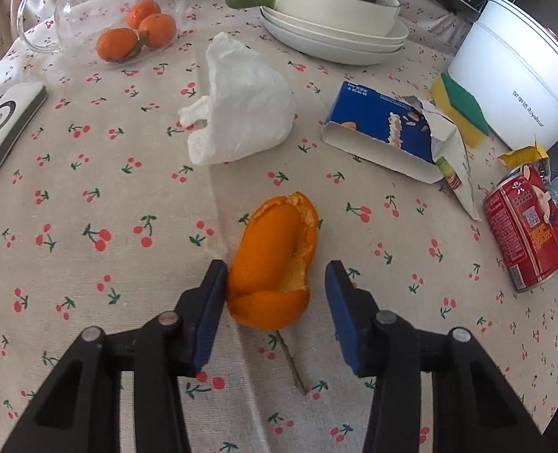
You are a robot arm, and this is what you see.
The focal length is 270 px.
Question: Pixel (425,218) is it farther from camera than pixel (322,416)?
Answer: Yes

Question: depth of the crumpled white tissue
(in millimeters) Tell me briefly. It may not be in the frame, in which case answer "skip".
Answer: Roughly 119 mm.

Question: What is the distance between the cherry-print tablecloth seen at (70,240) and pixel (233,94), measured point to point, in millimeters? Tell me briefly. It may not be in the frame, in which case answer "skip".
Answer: 115 mm or so.

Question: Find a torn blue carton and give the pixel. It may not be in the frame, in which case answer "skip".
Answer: (386,129)

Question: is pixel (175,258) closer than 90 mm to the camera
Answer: No

